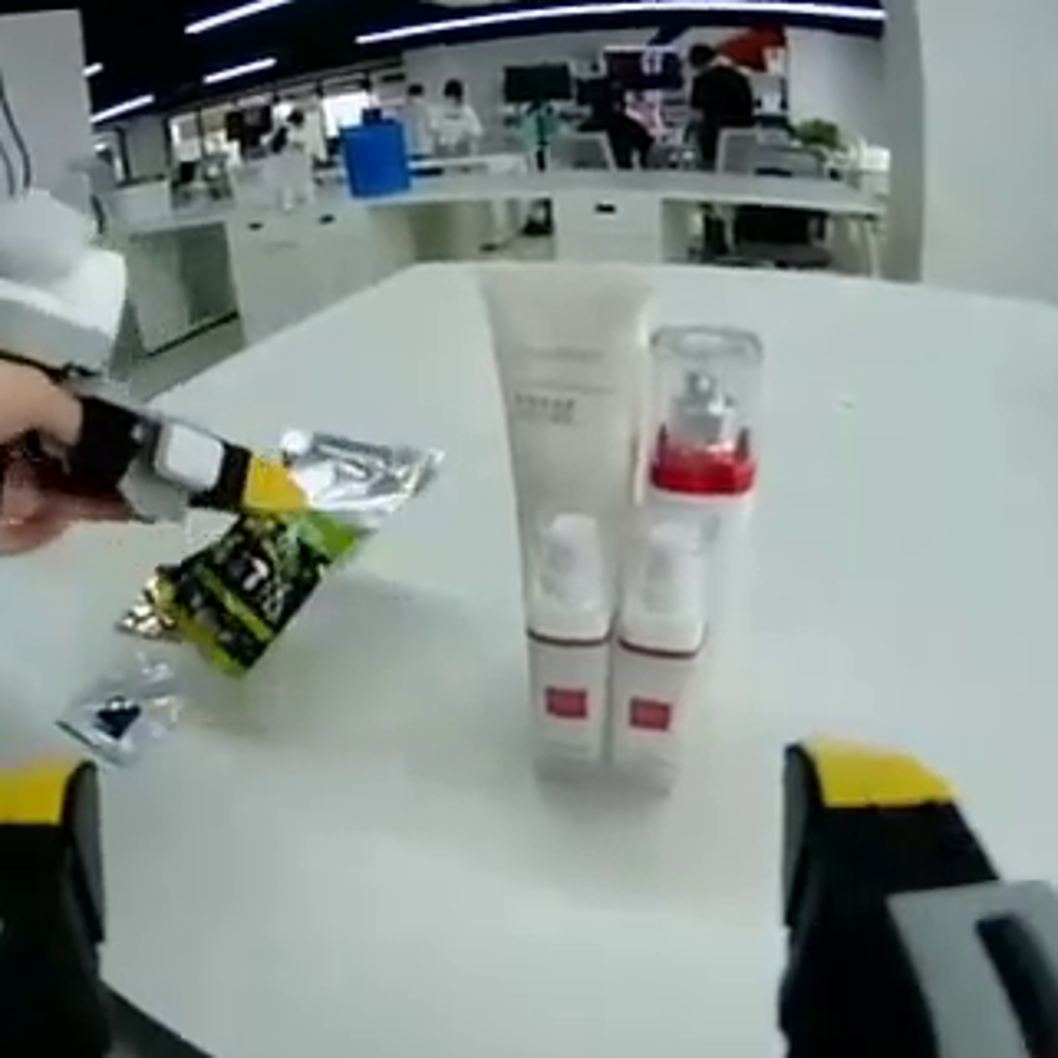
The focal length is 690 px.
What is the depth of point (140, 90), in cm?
479.4
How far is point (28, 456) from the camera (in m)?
0.250
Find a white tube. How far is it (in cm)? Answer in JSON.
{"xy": [565, 324], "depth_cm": 22.7}
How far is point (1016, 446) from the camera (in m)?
0.431
